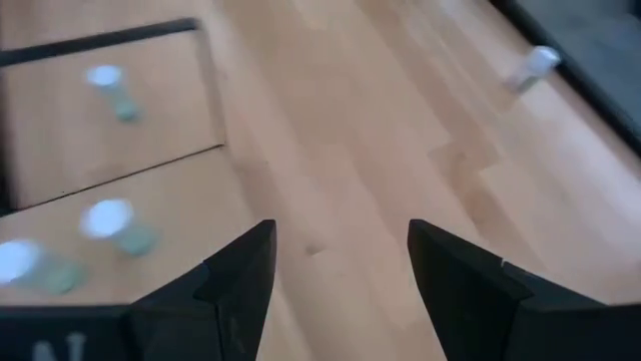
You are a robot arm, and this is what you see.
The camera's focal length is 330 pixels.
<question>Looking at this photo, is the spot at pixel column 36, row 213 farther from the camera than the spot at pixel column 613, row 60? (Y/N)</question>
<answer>N</answer>
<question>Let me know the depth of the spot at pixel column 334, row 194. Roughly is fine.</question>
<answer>14 inches</answer>
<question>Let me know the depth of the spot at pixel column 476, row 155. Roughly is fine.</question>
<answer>16 inches</answer>
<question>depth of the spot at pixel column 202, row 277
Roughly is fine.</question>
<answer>3 inches</answer>
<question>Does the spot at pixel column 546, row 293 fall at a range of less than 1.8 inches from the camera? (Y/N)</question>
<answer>N</answer>
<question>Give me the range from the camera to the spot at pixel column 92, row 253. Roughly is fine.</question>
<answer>10 inches</answer>
